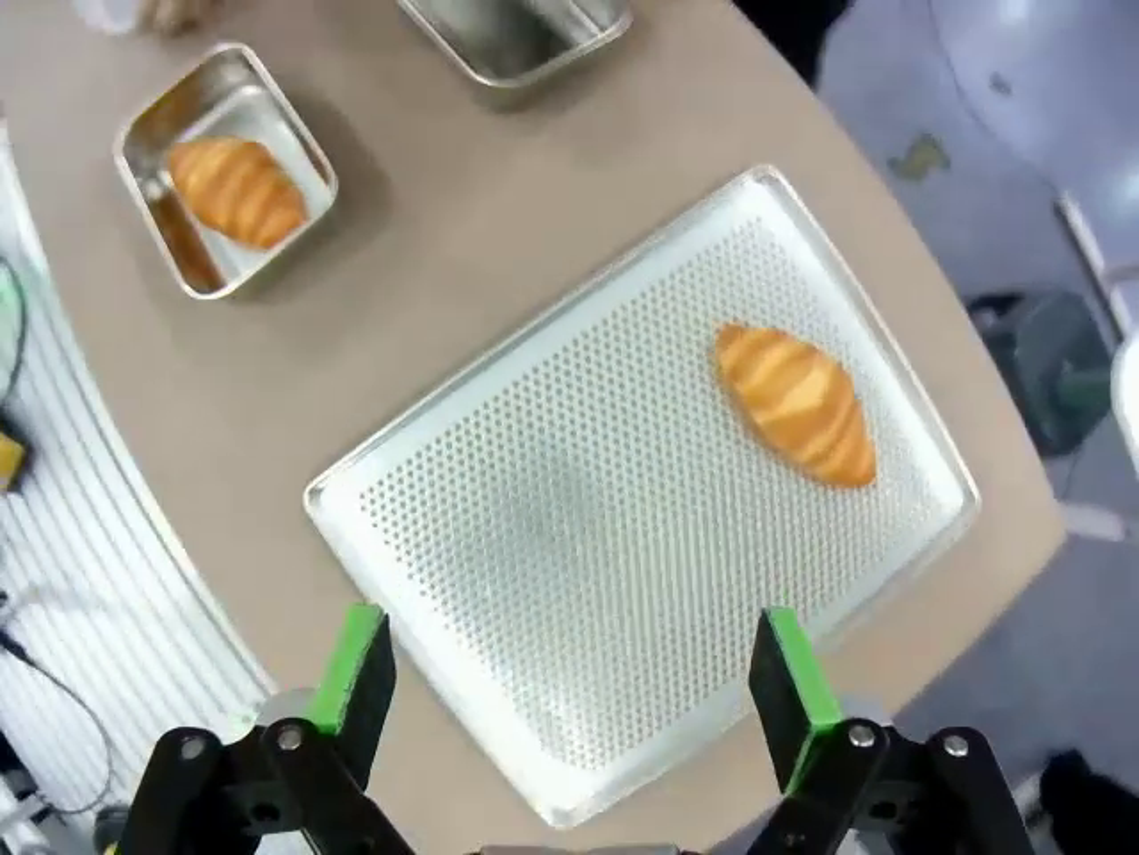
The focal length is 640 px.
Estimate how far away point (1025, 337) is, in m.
0.929
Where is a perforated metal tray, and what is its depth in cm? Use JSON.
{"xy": [572, 529], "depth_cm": 42.7}
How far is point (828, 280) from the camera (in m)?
0.437
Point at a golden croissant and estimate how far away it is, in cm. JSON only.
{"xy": [232, 182], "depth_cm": 37.2}
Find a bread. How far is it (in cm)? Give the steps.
Location: (792, 392)
Edge pixels: (762, 439), (838, 363)
Span in pixels = sqrt((838 - 762)**2 + (439 - 363)**2) = 107 px
Actual span ~ 7.1 cm
Depth = focal length * actual span / span in pixels = 640 * 7.1 / 107 = 42.5 cm
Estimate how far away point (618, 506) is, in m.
0.428
